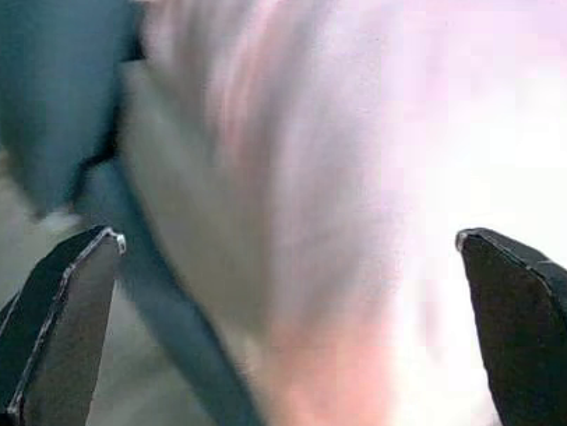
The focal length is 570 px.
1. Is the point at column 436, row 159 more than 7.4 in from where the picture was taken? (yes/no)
Yes
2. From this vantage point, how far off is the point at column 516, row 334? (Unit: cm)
Somewhere near 9.3 cm.
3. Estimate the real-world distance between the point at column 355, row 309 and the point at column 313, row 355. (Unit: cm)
That's roughly 3.5 cm.
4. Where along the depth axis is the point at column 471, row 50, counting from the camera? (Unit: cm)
Estimated at 32.3 cm.
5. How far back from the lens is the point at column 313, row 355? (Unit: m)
Roughly 0.293 m.
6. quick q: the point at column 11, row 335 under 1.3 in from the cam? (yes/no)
No
